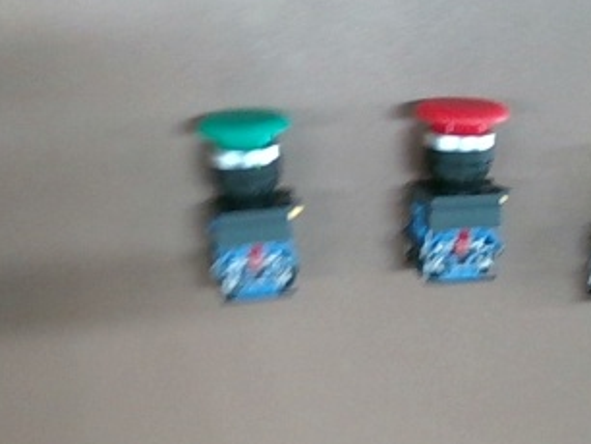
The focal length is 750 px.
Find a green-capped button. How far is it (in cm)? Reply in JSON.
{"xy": [252, 128], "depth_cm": 30.2}
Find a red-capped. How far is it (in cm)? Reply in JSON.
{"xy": [449, 114], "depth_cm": 30.7}
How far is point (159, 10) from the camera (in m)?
0.312
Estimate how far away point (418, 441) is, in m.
0.379
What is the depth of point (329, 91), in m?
0.328
